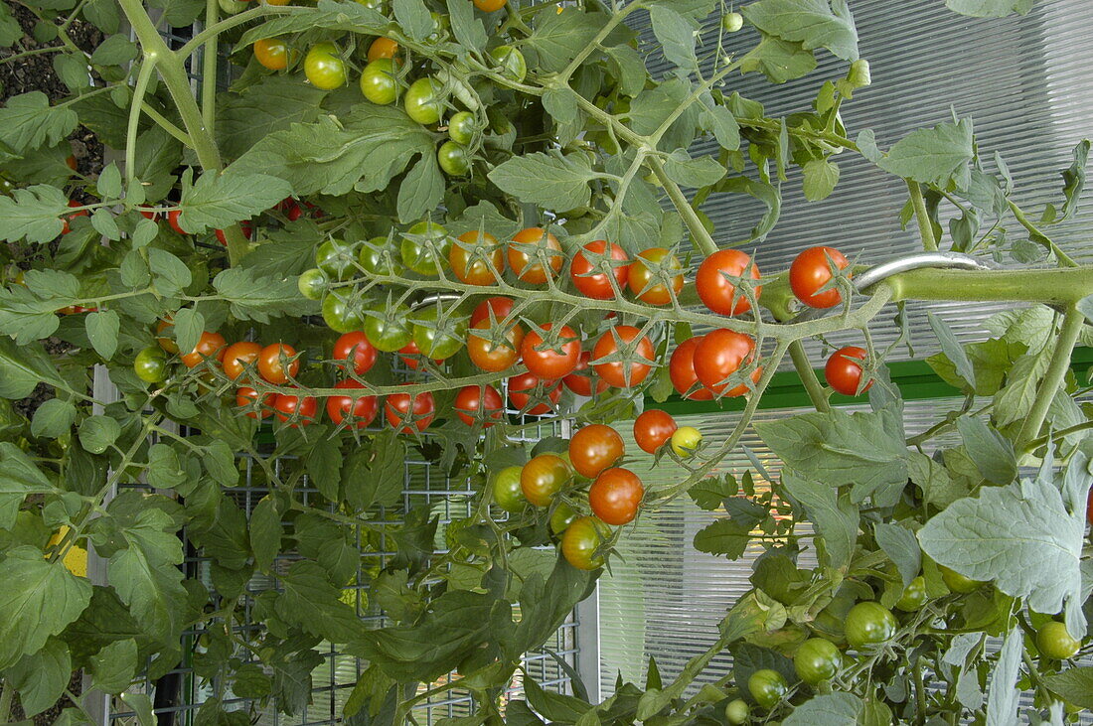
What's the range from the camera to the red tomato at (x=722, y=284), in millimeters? 469mm.
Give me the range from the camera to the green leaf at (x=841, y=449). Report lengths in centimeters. 47cm.
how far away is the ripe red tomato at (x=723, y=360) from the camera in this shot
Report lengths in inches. 19in.
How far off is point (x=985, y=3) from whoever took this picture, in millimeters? 478mm.
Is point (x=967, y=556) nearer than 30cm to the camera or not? No.
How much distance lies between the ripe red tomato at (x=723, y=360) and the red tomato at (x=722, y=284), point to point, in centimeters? 3cm.
